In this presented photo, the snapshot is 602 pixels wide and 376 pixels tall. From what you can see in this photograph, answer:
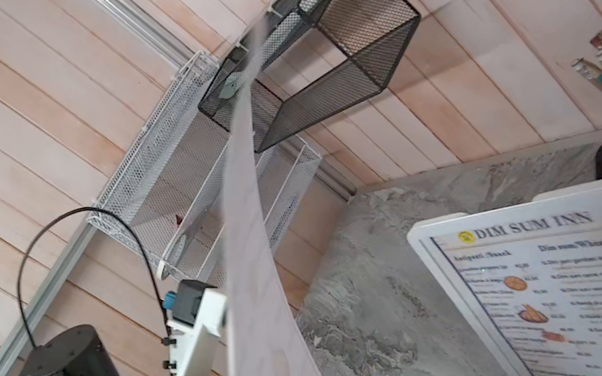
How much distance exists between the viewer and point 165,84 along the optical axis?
898 mm

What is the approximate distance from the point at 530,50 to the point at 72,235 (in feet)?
2.44

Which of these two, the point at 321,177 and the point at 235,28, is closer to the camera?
the point at 235,28

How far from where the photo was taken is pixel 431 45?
66.1 centimetres

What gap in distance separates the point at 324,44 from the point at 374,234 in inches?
13.11

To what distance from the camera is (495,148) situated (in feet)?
2.49

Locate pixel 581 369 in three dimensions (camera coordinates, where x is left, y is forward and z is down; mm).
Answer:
(-219, 396, 137)

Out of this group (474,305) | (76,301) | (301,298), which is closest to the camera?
(474,305)

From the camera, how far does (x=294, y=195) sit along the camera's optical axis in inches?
34.58

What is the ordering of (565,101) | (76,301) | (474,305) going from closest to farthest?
(474,305), (565,101), (76,301)

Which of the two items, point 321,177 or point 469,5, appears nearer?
point 469,5

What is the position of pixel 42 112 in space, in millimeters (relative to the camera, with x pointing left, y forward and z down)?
(478, 778, -130)

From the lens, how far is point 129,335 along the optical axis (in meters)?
0.79

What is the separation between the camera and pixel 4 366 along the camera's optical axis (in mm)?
668

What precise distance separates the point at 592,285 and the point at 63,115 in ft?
2.65

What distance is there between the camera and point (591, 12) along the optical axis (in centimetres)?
54.1

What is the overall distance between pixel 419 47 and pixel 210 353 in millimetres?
503

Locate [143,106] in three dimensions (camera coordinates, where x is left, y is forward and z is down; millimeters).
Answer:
(318, 870, -151)

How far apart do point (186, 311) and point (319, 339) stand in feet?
1.64

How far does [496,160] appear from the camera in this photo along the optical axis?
730mm

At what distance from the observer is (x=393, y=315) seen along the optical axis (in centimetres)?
70.7

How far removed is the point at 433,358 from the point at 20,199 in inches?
27.63
